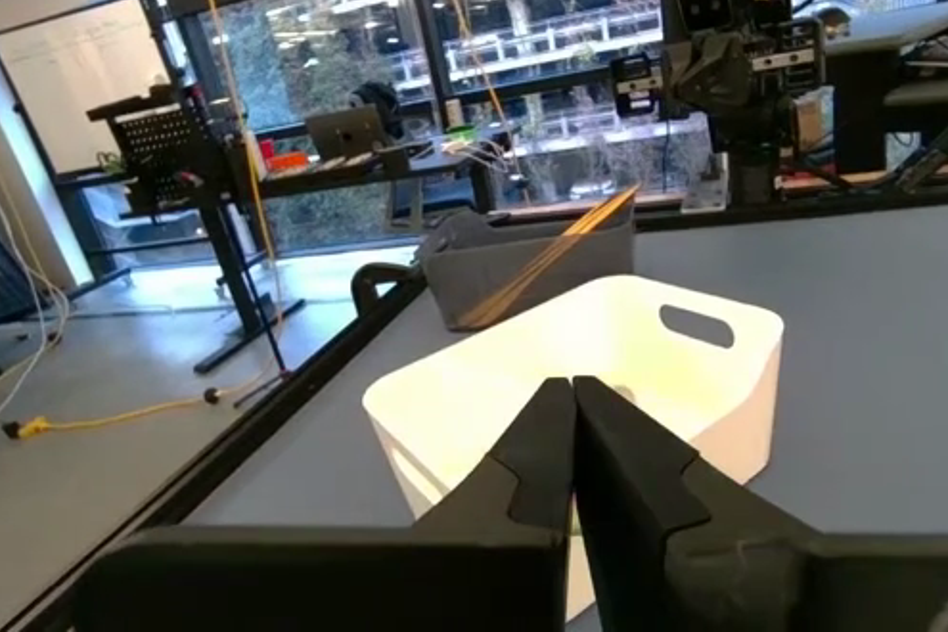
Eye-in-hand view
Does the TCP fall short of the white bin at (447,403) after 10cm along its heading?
Yes.
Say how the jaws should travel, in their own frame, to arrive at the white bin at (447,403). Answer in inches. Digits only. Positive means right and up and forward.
(-1.9, -5.0, 8.7)
